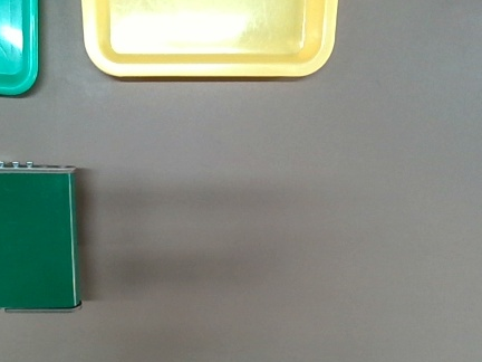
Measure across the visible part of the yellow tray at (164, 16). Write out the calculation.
Physical span ≈ 26.5 cm
Edges: (83, 16), (335, 16)
Apparent span = 335 - 83 = 252 px
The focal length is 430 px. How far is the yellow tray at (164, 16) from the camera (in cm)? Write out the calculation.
Depth = focal length * physical span / apparent span = 430 * 26.5 / 252 = 45.2 cm
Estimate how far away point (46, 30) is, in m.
0.47
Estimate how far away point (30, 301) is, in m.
0.47
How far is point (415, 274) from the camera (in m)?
0.56
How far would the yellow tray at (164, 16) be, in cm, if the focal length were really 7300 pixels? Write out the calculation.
Depth = focal length * physical span / apparent span = 7300 * 26.5 / 252 = 767.7 cm
